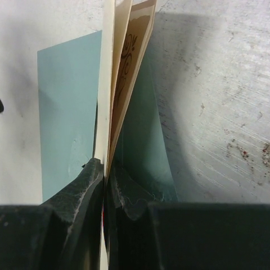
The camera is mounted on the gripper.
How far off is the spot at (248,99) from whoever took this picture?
The spot at (248,99) sits about 9.6 cm away.
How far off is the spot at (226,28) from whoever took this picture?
The spot at (226,28) sits about 9.9 cm away.
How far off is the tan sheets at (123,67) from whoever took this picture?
The tan sheets at (123,67) sits about 11.6 cm away.
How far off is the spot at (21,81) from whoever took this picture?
The spot at (21,81) sits about 25.0 cm away.
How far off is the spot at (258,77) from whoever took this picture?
The spot at (258,77) sits about 9.3 cm away.
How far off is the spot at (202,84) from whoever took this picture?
The spot at (202,84) sits about 10.8 cm away.
